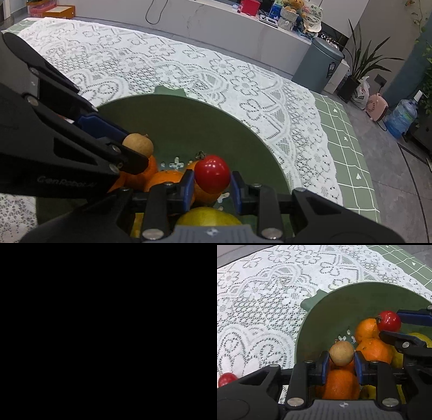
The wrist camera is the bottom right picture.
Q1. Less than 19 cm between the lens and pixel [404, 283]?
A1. no

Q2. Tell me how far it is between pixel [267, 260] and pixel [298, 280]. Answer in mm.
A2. 115

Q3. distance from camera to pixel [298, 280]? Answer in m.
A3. 0.309

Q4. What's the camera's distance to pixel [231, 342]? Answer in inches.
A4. 8.9

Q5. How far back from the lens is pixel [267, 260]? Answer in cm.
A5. 34.5

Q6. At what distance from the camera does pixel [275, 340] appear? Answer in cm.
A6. 23.5

